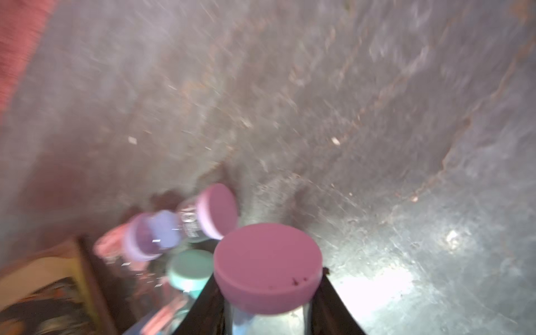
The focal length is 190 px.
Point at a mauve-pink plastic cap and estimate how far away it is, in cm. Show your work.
Pixel: (267, 257)
Edge pixels: (214, 268), (322, 268)
Span in the image = 322 - 214 = 108 px
Real span ≈ 3.9 cm
Distance = focal length * real span / span in the image = 190 * 3.9 / 108 = 6.9 cm
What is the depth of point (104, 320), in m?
0.232
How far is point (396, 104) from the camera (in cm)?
13.6
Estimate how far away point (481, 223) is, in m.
0.119
